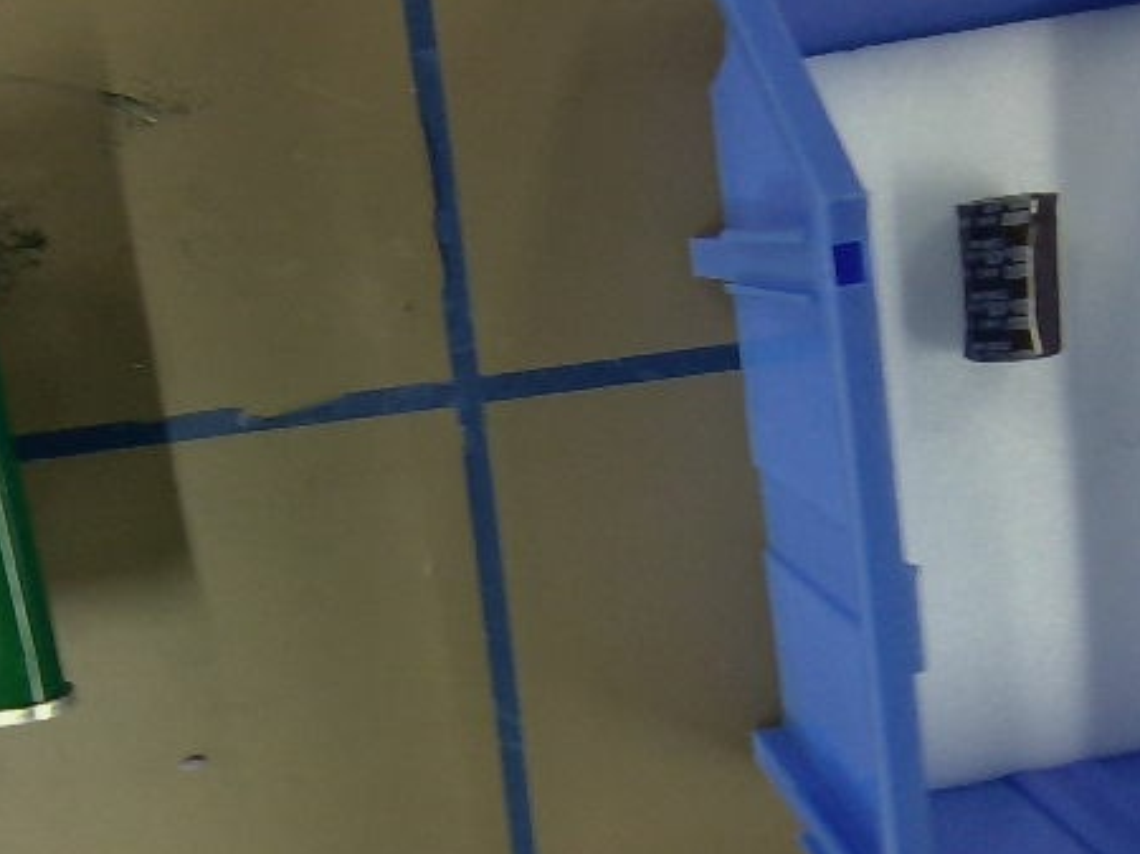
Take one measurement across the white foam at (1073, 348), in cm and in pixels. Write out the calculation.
Physical size ≈ 27.1 cm
Edges: (1020, 26), (1139, 746)
Apparent size = √((1139 - 1020)² + (746 - 26)²) = 730 px
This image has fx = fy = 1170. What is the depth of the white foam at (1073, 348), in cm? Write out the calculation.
Depth = focal length · physical size / apparent size = 1170 · 27.1 / 730 = 43.4 cm
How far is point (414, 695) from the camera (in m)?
0.455
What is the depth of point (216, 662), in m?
0.449
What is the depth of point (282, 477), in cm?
43.4
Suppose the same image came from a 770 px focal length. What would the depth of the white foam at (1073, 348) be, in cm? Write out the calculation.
Depth = focal length · physical size / apparent size = 770 · 27.1 / 730 = 28.6 cm
